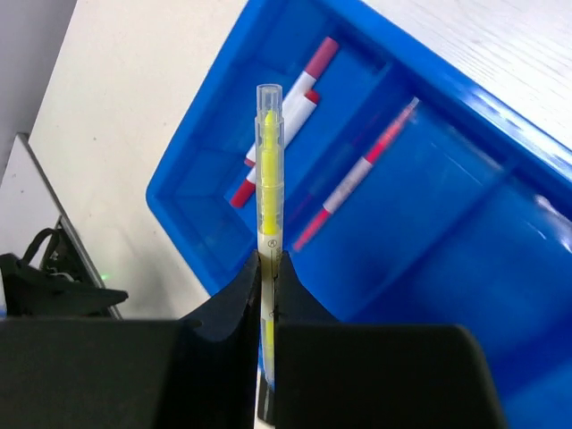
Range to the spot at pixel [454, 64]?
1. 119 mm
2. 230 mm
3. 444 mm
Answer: 2
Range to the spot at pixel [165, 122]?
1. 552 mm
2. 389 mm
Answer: 2
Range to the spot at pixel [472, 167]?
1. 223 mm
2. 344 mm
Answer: 1
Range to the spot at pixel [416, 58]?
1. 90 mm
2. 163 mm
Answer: 2
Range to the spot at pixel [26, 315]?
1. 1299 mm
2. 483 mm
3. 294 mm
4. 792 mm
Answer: 3
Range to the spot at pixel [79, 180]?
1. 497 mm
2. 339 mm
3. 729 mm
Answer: 1
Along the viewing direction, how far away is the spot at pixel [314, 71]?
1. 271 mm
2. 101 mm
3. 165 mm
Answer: 1
